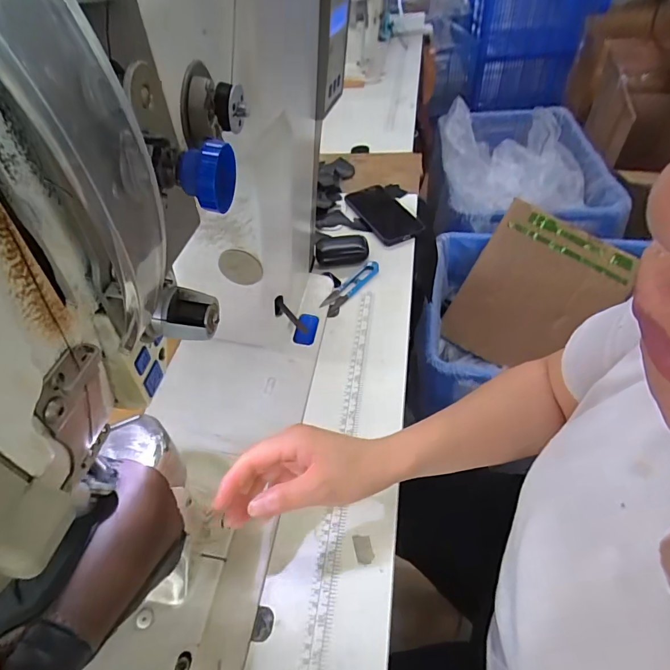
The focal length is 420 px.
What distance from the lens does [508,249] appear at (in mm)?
1016

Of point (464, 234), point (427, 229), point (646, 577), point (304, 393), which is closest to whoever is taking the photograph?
point (646, 577)

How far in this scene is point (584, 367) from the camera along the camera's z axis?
35.5cm

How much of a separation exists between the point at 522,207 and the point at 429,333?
1.388ft

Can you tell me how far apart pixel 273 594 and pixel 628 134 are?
5.328 ft

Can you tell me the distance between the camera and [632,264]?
92.4cm

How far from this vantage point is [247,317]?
1.776 ft

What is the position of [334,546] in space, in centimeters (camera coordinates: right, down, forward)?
(-0.1, 20.2, 40.0)

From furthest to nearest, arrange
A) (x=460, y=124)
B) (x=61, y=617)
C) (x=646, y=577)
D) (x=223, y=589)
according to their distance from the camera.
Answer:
(x=460, y=124) > (x=223, y=589) > (x=646, y=577) > (x=61, y=617)

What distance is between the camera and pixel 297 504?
31.5 cm

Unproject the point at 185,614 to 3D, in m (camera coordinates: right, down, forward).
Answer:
(-0.128, 0.239, 0.358)

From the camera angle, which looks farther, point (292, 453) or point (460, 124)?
point (460, 124)

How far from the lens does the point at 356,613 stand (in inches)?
14.31

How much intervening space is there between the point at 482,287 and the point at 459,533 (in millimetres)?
605

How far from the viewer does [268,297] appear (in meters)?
0.530

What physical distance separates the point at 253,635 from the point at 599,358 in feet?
1.221

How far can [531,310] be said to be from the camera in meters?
1.042

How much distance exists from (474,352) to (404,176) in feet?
1.539

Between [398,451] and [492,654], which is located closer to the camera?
[398,451]

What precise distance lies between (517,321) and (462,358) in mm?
166

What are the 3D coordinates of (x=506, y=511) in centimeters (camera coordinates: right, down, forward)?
(26.5, 27.2, 64.7)

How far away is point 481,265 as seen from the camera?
40.31 inches

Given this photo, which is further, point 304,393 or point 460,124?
point 460,124
